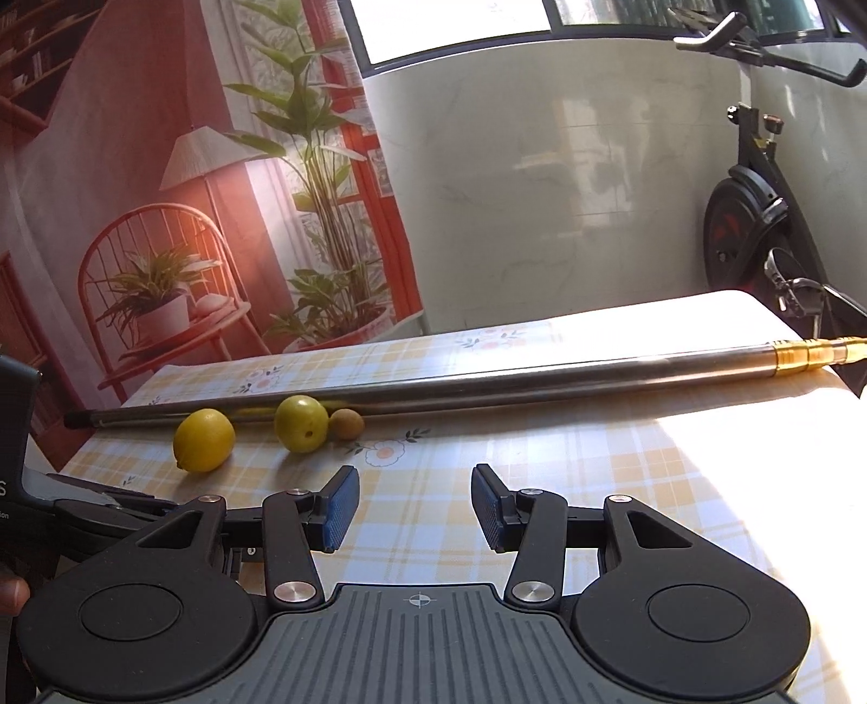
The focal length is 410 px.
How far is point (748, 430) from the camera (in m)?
0.213
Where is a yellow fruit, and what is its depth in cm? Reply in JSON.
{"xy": [203, 443], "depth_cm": 31.9}
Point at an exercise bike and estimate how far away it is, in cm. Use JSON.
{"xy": [738, 235], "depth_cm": 77.7}
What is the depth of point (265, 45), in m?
0.726
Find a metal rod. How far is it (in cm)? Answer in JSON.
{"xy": [555, 382], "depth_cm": 29.3}
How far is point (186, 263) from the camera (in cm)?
84.9
